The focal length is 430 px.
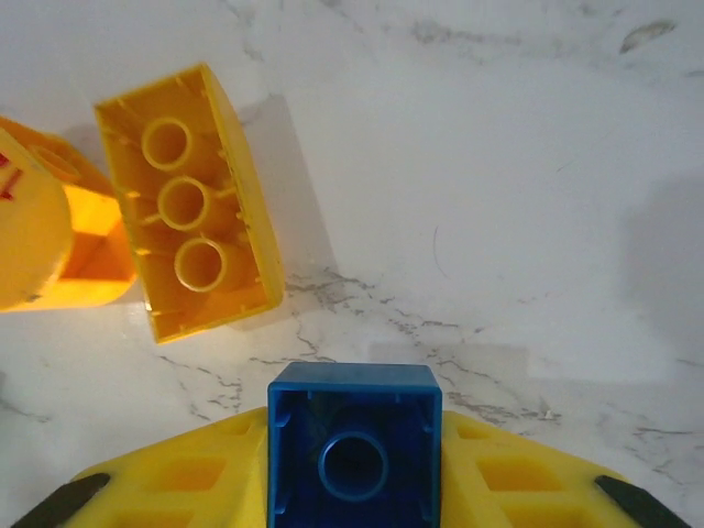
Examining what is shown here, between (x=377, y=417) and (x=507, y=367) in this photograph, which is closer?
(x=377, y=417)

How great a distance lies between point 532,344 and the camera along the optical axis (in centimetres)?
11.6

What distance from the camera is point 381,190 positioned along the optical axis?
12.3 centimetres

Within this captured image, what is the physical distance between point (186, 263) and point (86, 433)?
0.228 feet

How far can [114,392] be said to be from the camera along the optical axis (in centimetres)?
13.0

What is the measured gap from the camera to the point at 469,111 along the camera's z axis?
0.121 metres

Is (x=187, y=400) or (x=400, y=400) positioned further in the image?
(x=187, y=400)

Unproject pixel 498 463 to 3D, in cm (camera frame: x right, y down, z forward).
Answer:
(2.4, 3.2, 7.0)

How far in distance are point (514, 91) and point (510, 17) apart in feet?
0.071

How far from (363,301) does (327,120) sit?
0.054 m

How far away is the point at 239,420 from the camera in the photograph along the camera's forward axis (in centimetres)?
8.4

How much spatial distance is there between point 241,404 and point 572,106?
125 millimetres

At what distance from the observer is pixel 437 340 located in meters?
0.119

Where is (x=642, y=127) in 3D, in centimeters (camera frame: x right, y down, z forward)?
(7.8, -3.8, 11.5)

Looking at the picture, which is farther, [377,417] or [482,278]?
[482,278]

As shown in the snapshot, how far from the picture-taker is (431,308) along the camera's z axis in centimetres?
12.0

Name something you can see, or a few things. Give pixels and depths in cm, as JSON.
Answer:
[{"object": "marble table", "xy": [528, 165], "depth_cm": 11.8}]

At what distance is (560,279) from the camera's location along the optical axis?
0.381 ft
